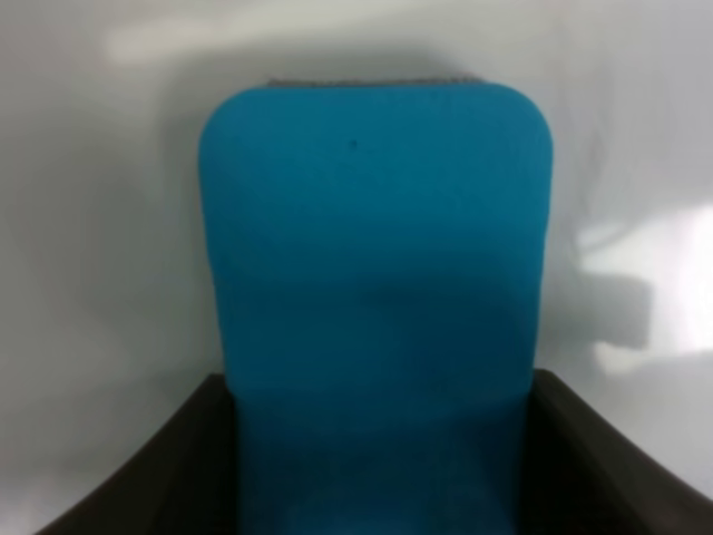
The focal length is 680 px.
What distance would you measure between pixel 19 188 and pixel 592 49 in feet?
0.400

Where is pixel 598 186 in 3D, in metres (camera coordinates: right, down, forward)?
(0.050, -0.017, 0.144)

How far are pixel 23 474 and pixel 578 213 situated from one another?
138mm

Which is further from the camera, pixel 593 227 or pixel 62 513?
pixel 593 227

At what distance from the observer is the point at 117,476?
0.297 ft

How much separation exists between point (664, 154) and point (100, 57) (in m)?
0.117

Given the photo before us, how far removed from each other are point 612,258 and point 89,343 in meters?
0.116

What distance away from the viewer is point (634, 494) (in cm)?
9.7

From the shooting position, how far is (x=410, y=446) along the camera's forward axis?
0.117 m

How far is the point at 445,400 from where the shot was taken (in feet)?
0.384

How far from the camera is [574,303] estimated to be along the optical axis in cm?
14.9

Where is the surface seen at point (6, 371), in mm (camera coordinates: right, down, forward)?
(-80, 23, 155)

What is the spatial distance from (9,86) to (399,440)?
0.106m

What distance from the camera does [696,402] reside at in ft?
0.508

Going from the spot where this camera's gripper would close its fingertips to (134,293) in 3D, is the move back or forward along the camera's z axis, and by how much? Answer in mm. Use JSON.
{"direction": "forward", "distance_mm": 28}

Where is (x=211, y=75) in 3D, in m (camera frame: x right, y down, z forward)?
(-0.030, -0.039, 0.137)

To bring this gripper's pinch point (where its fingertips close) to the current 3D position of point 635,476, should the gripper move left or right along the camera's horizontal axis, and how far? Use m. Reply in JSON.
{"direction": "right", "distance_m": 0.036}

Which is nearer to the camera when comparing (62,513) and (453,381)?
(62,513)

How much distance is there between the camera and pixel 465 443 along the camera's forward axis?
117 mm

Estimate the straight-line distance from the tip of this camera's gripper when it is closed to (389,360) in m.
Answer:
0.015

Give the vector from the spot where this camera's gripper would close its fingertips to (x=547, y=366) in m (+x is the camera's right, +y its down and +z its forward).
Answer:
(0.040, -0.008, 0.032)

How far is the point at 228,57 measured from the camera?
5.37 inches

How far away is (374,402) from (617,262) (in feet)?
0.217

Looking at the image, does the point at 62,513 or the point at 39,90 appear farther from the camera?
the point at 39,90

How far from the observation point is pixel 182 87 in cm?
13.9
